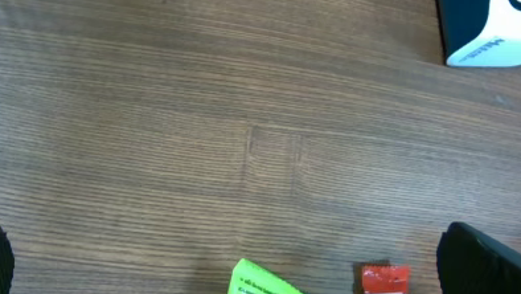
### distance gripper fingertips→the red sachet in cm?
23.9

